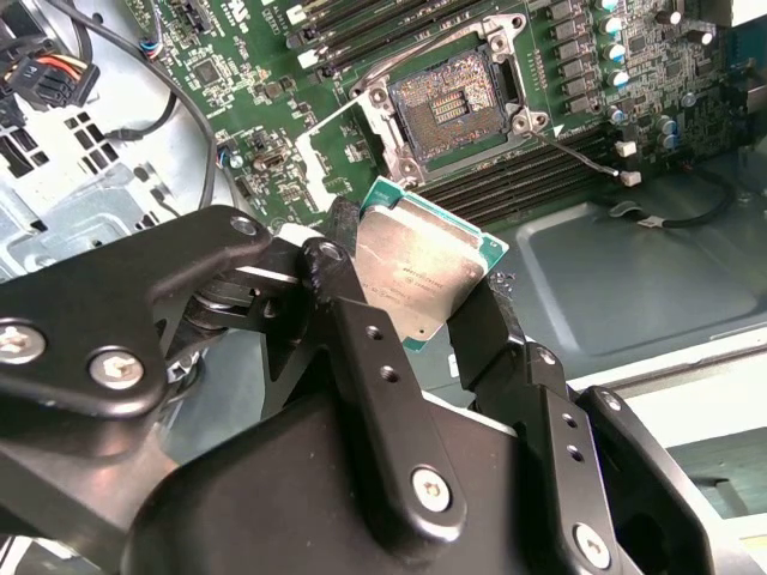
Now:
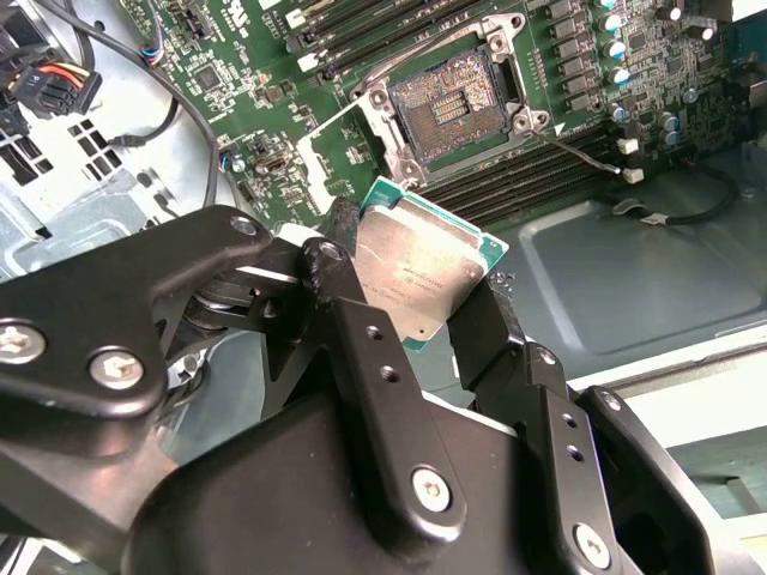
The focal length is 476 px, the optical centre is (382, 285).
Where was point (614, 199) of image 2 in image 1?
[611, 201]
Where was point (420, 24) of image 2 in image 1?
[420, 23]
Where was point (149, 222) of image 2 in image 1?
[145, 217]
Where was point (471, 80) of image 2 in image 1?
[471, 80]
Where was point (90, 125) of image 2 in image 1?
[87, 118]
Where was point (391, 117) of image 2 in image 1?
[390, 116]
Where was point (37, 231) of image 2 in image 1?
[32, 224]
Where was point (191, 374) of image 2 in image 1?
[185, 370]
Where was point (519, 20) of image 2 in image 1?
[520, 21]
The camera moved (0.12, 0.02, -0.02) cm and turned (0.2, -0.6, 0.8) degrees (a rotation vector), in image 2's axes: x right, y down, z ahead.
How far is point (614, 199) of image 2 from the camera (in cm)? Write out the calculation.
In image 1: (611, 201)
Lens distortion: small
With the camera's turn undone = (611, 201) rotated by (-0.2, 0.6, -0.8) degrees = (616, 199)
Disparity in x = 616 - 614 = 2 px, too small to triangulate
Depth by eye ≈ 29.9 cm
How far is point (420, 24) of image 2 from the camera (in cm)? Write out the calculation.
In image 1: (420, 23)
Lens distortion: small
With the camera's turn undone = (420, 23) rotated by (-0.2, 0.6, -0.8) degrees = (421, 24)
Disparity in x = 421 - 420 = 1 px, too small to triangulate
Depth by eye ≈ 25.1 cm
